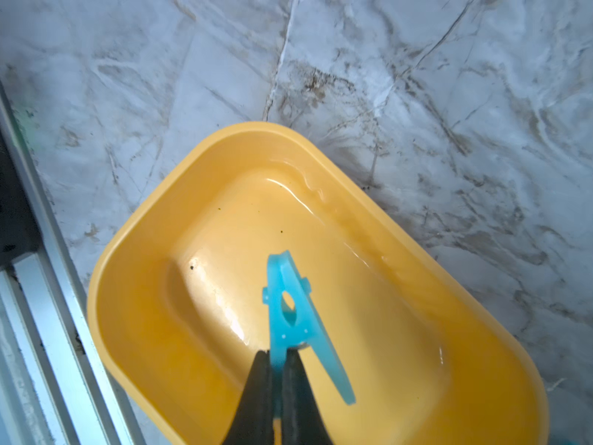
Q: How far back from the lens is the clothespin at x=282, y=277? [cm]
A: 8.8
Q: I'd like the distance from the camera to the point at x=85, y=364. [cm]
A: 19.1
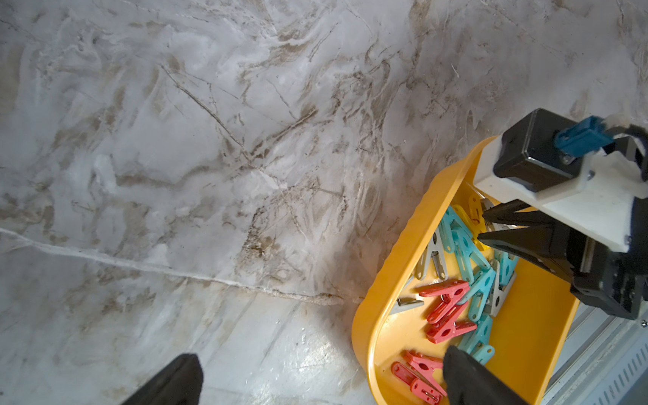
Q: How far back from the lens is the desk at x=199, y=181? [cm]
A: 21.6
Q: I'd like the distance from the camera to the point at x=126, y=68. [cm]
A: 21.3
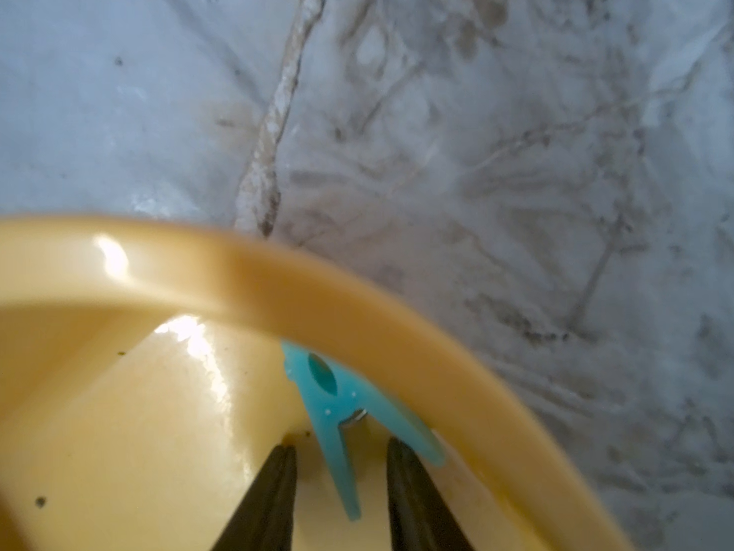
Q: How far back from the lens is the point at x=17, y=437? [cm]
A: 8.5
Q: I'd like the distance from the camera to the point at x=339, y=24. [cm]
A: 8.0
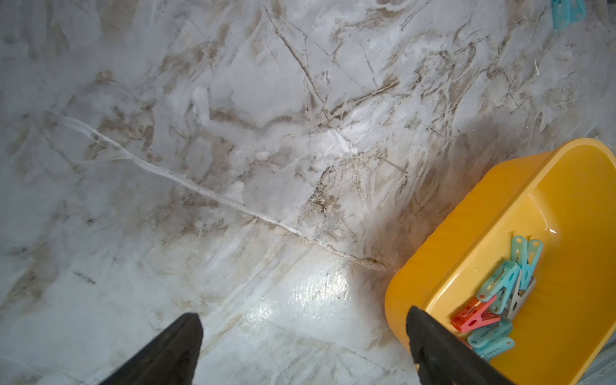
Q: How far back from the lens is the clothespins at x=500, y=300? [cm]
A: 24.4
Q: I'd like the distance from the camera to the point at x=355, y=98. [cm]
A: 20.3
